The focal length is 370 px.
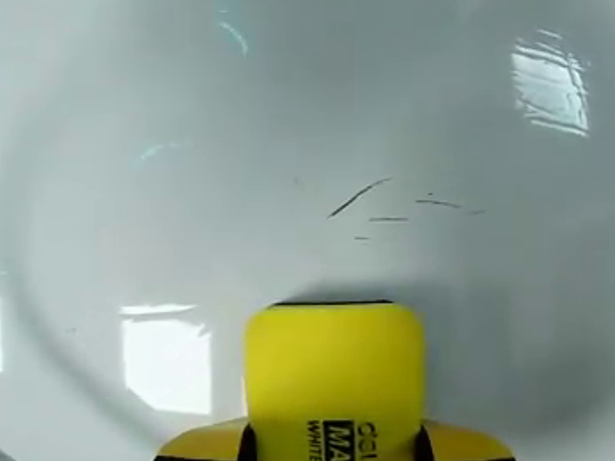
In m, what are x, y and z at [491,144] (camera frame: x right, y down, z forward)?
(0.070, -0.034, 0.128)

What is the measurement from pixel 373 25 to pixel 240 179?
3.36 inches

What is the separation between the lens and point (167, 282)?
0.420 ft

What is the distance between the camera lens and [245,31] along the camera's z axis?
0.468 ft

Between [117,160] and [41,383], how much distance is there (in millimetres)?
104

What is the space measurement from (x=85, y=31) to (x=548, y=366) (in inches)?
10.44

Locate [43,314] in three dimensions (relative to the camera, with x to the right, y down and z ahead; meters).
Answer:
(-0.116, 0.033, 0.130)

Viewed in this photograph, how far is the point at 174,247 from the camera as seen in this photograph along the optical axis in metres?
0.130

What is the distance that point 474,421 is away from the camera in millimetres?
113

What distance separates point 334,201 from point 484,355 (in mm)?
77

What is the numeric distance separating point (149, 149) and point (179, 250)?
4.3 cm

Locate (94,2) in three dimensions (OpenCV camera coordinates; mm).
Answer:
(-120, -129, 156)

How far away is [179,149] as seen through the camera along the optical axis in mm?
136

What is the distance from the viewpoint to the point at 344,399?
0.089 m

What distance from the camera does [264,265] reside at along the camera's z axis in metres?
0.127

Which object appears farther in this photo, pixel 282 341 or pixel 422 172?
pixel 422 172

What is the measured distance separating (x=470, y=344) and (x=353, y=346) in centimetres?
5.3

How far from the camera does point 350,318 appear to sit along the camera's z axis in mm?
94

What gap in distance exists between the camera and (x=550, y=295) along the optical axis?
0.118 metres
